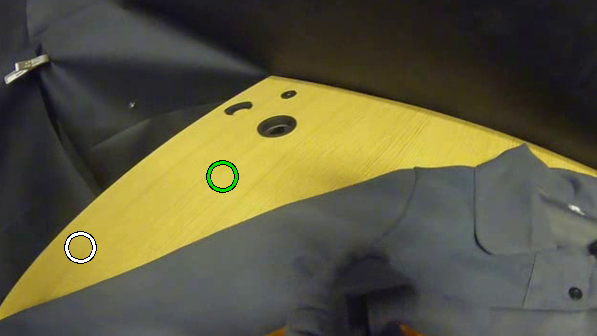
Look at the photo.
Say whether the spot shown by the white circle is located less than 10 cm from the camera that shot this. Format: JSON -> {"estimate": false}
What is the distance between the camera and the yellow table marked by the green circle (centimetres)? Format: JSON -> {"estimate_cm": 35.0}
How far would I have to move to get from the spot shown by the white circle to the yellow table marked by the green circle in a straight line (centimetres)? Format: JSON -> {"estimate_cm": 21.6}
